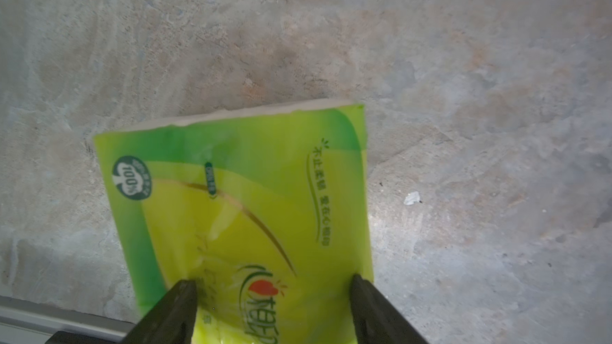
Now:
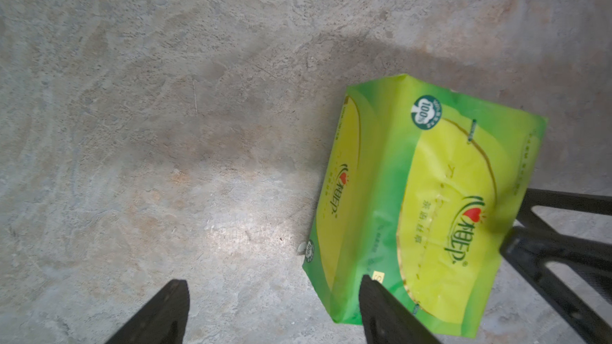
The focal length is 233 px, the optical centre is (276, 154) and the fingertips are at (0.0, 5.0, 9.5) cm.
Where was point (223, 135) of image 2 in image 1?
[311, 29]
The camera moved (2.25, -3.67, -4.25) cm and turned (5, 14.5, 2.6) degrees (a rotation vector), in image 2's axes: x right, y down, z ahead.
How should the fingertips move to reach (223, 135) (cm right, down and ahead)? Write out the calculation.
Same point in image 1: (311, 29)
Lens distortion: small
With the camera's turn undone = (311, 29) rotated by (-5, -14.5, -2.6) degrees = (246, 54)
Parallax in y = 54 - 135 = -81 px
Pixels from centre = 54 - 154 = -100 px
Depth = (focal length · move down - pixels from centre · move ahead) / parallax = (233 · (-3.67) - (-100) · (-4.25)) / (-81) = (-855.11 - 425) / (-81) = -1280.11 / (-81) = 15.8 cm
Right of the camera = (x - centre x) · depth / focal length = (223 - 276) · 15.8 / 233 = -3.6 cm
Down from the camera = (y - centre y) · depth / focal length = (135 - 154) · 15.8 / 233 = -1.3 cm
From the fingertips = (right, down, depth) - fingertips = (-3.6, -1.3, 15.8) - (0.0, 5.0, 9.5) = (-3.6, -6.3, 6.3) cm
Between the fingers? no
